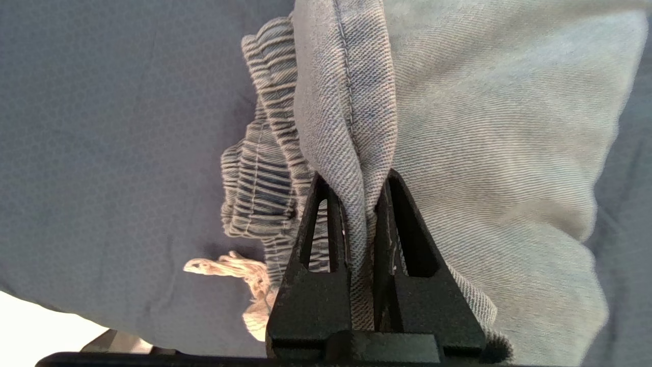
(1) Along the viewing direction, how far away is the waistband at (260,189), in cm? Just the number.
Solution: 21
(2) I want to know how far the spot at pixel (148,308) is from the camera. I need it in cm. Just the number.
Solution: 26
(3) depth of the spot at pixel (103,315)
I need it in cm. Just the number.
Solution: 27
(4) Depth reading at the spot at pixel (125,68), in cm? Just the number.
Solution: 26
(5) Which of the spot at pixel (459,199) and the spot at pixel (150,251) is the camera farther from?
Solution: spot at pixel (150,251)
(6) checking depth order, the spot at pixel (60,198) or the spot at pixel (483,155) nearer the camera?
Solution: spot at pixel (483,155)
